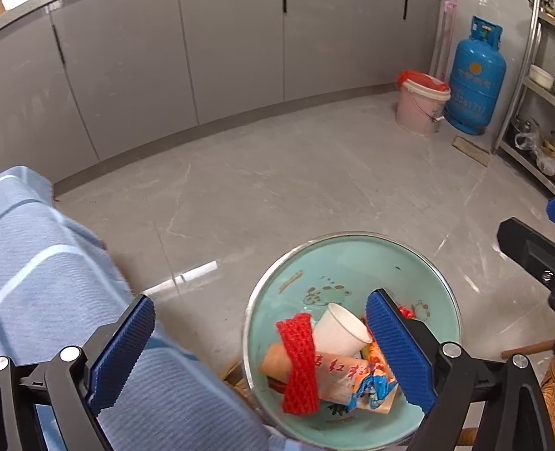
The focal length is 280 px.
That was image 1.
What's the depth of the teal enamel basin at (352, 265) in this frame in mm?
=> 325
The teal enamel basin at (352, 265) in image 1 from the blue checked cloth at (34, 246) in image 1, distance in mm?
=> 327
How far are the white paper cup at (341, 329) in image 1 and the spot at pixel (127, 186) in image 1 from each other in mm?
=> 931
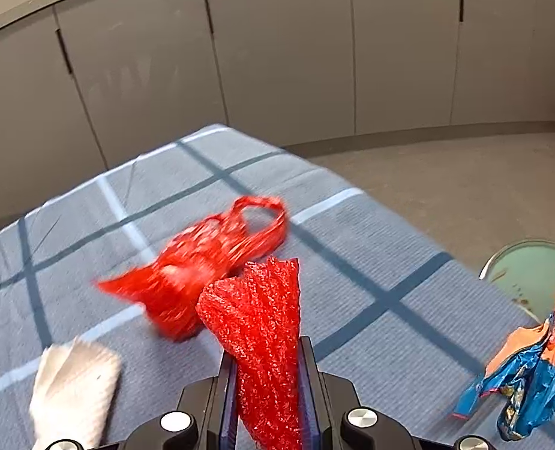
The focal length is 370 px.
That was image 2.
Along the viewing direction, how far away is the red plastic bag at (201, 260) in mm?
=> 233
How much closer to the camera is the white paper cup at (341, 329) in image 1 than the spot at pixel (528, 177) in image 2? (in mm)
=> 855
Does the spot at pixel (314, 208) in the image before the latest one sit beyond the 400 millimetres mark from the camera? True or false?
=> true
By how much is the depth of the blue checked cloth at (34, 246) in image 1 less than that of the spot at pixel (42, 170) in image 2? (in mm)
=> 922
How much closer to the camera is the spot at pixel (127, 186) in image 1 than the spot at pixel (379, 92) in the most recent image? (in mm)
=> 240
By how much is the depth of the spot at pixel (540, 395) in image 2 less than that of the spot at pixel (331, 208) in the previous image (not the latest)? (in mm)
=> 772
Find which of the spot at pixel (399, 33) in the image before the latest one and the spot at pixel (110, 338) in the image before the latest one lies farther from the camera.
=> spot at pixel (399, 33) in the image before the latest one
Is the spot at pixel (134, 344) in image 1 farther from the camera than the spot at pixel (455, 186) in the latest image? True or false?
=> false
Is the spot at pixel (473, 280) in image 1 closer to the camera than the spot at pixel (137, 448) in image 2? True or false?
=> false
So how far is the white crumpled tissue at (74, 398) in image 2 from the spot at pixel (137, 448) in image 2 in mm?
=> 156
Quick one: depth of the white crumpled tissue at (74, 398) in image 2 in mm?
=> 174
